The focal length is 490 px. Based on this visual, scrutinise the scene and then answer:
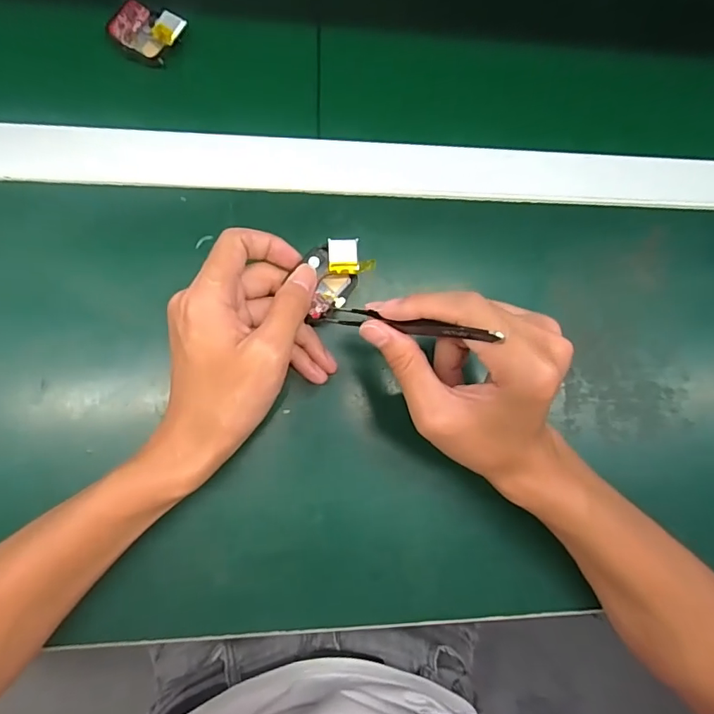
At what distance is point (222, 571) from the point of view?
1.056 ft

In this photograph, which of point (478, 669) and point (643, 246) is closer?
point (643, 246)

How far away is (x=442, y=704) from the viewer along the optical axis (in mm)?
456

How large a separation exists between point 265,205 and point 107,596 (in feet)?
0.901

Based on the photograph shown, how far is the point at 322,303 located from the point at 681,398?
0.281 meters

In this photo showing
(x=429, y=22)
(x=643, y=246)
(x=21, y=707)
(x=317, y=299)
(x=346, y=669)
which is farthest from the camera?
(x=429, y=22)

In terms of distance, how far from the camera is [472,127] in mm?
801

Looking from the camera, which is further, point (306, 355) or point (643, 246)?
point (643, 246)

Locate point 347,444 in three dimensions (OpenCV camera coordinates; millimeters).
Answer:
(-7, 61, 340)

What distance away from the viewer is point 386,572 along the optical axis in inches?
12.96

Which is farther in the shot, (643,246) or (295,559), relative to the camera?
(643,246)

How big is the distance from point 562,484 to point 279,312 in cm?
19.3

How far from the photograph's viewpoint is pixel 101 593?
299 millimetres

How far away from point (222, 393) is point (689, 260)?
1.195ft

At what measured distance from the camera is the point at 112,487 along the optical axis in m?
0.257

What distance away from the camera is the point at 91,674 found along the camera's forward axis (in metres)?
0.988

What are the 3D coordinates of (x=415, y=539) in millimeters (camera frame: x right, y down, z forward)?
(40, 125, 338)

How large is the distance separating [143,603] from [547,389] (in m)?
0.276

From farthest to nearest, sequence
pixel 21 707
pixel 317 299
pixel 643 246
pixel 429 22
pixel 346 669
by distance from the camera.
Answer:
1. pixel 429 22
2. pixel 21 707
3. pixel 346 669
4. pixel 643 246
5. pixel 317 299

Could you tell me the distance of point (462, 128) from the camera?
80.9cm

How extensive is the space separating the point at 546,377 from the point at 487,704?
107.6 centimetres

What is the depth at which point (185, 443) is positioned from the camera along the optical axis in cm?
26.7

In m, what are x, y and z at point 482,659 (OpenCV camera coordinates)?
(0.262, 0.633, 1.032)
